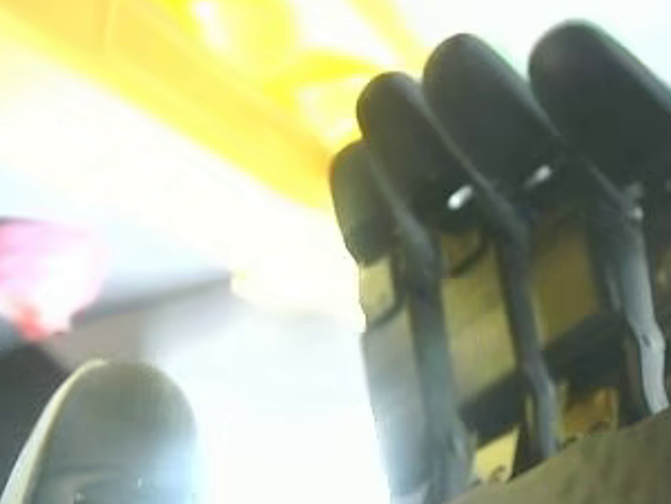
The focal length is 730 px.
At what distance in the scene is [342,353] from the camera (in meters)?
0.521

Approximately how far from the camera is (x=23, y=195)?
46.2 cm

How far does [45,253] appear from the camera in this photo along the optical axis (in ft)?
1.604

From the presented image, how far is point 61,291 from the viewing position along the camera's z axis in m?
0.496

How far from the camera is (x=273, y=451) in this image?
559 millimetres

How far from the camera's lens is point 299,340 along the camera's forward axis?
1.798ft

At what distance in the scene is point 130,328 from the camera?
682 mm

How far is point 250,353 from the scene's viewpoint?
1.906 ft

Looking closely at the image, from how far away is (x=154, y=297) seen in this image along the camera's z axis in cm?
64.4
